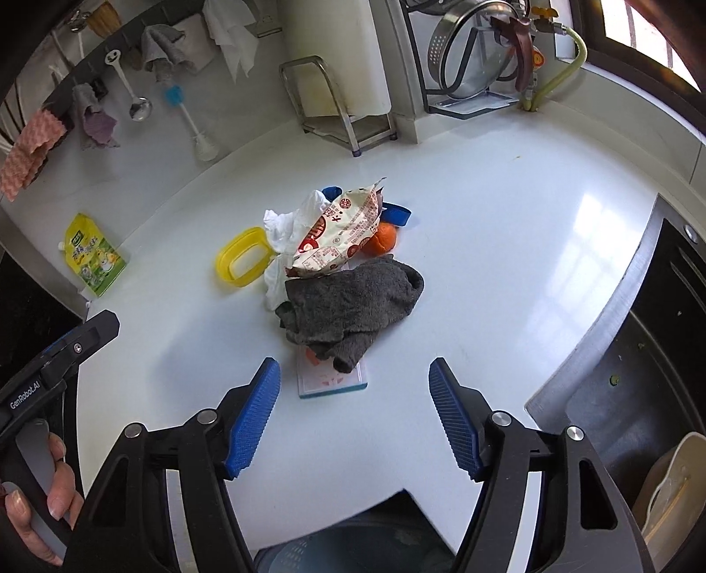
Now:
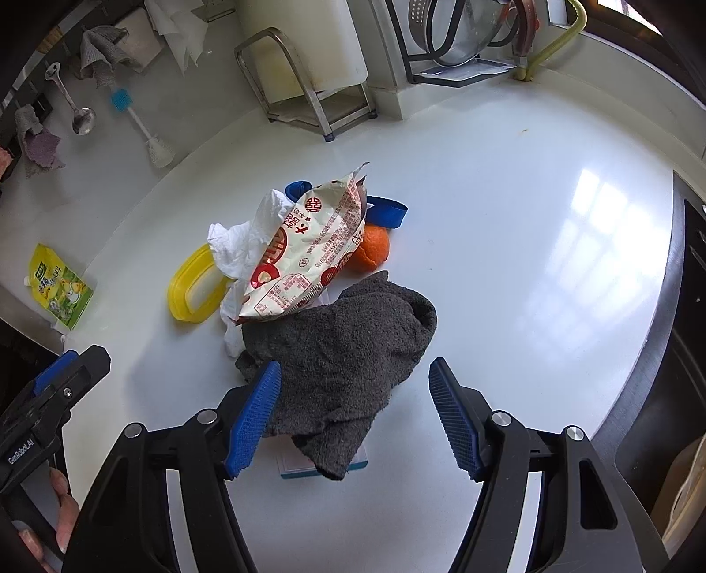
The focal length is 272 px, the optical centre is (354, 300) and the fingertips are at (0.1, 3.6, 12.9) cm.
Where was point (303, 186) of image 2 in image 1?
[335, 190]
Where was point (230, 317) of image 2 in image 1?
[272, 280]
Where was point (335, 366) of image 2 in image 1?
[353, 304]
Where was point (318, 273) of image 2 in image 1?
[345, 248]
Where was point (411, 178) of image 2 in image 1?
[418, 191]
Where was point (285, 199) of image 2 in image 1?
[324, 197]
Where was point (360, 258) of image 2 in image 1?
[374, 244]
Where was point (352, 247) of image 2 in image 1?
[369, 234]
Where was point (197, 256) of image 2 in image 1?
[245, 235]
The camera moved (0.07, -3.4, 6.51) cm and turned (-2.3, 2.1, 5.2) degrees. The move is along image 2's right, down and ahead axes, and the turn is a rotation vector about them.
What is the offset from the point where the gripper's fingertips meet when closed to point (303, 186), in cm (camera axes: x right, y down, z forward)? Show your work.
Match in image 1: (335, 190)
Lens distortion: too large to triangulate
Estimated depth ≈ 20.3 cm
Right of the camera ≈ -4.1 cm
Down from the camera ≈ -9.2 cm
Offset = (right, down, depth) - fingertips = (-4.1, -9.2, 20.3) - (0.1, 3.6, 12.9) = (-4.2, -12.8, 7.4) cm
Would closing now pinch that exact spot? no
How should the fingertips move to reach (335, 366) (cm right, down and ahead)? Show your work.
Match in image 1: (353, 304)
Lens distortion: small
With the camera's turn undone = (353, 304) rotated by (2.3, -2.1, -5.2) degrees = (343, 294)
Disparity in y = 294 - 366 = -72 px
Pixels from centre = 294 - 300 = -6 px
Depth = (focal length × move down - pixels from centre × move ahead) / disparity = (272 × (-3.4) - (-6) × 6.51) / (-72) = (-924.8 - (-39.06)) / (-72) = -885.74 / (-72) = 12.3 cm
Right of the camera = (x - centre x) × depth / focal length = (335 - 354) × 12.3 / 272 = -0.9 cm
Down from the camera = (y - centre y) × depth / focal length = (366 - 300) × 12.3 / 272 = 3.0 cm
Offset = (right, down, depth) - fingertips = (-0.9, 3.0, 12.3) - (0.1, 3.6, 12.9) = (-1.0, -0.6, -0.6) cm
Would closing now pinch that exact spot? yes
